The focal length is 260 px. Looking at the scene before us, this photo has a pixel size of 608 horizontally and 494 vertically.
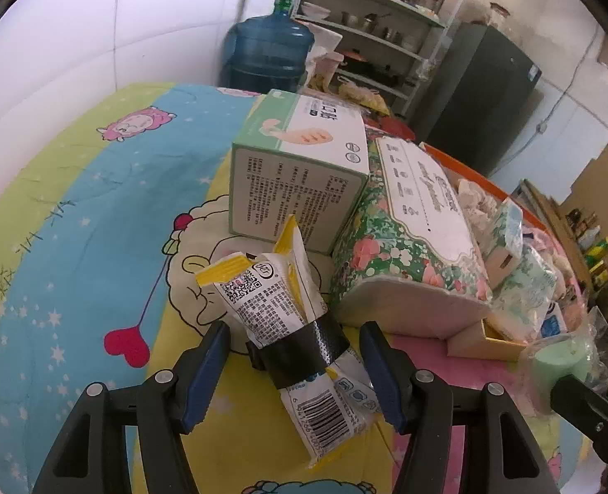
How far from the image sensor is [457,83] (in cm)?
123.6

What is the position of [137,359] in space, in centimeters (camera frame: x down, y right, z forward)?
(5.4, -8.1, 9.6)

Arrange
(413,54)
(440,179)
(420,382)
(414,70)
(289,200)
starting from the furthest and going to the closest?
(414,70), (413,54), (440,179), (289,200), (420,382)

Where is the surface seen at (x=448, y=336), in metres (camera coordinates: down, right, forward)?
(0.056, 0.093, 0.137)

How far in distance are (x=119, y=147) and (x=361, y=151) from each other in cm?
21.3

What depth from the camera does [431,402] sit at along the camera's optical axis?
59 millimetres

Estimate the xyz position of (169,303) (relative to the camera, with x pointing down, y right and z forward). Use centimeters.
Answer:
(2.9, -7.0, 11.7)

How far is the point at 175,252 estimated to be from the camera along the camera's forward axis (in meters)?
0.135

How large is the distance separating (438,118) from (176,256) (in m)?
1.919

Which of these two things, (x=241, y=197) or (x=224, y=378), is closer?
(x=224, y=378)

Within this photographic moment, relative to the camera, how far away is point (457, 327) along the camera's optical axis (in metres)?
0.124

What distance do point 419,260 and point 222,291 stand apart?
86mm

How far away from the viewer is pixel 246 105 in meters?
0.268

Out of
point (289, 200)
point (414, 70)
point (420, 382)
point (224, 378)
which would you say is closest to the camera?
point (420, 382)

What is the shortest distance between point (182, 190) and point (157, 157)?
5.4cm

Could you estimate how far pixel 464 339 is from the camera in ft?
0.416

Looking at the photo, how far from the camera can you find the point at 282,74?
28.42 inches

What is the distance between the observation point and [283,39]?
617 mm

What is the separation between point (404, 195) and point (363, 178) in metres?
0.027

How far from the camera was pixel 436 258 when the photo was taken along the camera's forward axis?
0.103m

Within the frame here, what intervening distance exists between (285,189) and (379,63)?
2144mm

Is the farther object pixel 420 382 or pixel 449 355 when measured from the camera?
pixel 449 355
